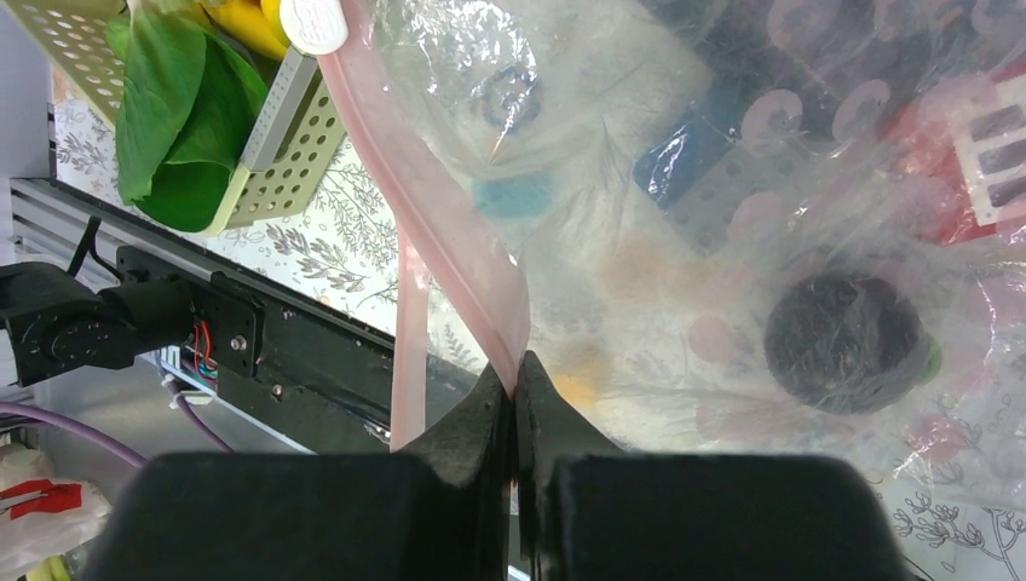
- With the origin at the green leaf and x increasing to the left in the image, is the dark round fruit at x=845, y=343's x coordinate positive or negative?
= negative
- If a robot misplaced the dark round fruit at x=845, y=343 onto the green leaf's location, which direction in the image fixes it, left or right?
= right
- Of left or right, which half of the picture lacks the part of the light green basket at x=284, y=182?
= right
